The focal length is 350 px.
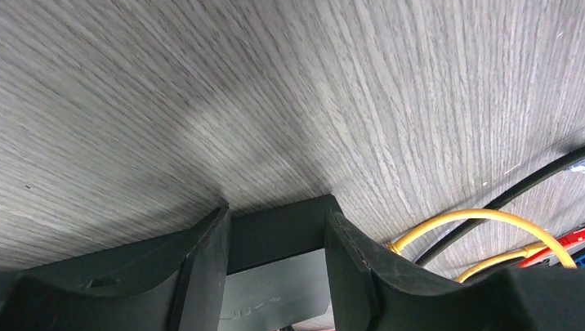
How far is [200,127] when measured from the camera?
0.111m

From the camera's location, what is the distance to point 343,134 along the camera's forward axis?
138 mm

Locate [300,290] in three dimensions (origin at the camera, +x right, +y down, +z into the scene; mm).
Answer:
(4, 63, 178)

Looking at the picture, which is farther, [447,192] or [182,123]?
[447,192]

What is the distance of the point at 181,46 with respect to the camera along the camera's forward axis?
0.089 meters

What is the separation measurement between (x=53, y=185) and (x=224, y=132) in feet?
0.184

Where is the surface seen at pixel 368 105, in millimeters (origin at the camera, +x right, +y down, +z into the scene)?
(28, -22, 130)

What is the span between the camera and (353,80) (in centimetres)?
11.8

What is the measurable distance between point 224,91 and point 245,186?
0.048m

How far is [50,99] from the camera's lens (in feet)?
0.287

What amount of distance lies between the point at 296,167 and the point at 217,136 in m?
0.039

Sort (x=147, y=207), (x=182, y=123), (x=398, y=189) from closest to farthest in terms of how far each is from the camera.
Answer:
(x=182, y=123)
(x=147, y=207)
(x=398, y=189)

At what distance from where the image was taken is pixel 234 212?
0.502ft

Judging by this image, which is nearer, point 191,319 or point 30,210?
point 191,319

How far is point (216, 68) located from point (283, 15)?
0.075 feet

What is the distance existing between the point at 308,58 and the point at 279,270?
0.092m

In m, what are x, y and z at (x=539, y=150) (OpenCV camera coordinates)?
(0.144, -0.009, 0.209)

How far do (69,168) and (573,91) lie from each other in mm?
217

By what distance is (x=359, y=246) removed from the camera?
0.098m

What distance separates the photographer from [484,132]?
17.3 cm

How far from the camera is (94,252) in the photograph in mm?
140

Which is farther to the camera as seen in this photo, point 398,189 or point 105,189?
point 398,189

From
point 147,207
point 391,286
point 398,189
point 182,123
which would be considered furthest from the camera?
point 398,189
